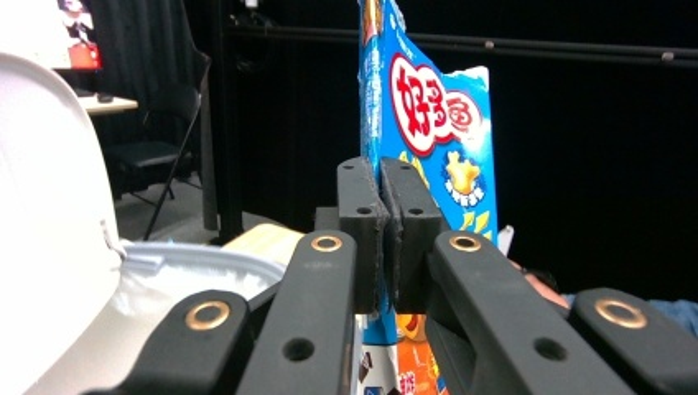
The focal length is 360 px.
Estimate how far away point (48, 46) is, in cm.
162.1
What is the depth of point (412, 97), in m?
0.139
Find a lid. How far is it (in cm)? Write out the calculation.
Position in the image: (60, 280)
Opposite edges: (60, 79), (60, 354)
Size in the image = 354 - 79 = 275 px
Real size ≈ 14.6 cm
Distance = focal length × real size / size in the image = 360 × 14.6 / 275 = 19.1 cm
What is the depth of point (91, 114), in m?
1.455
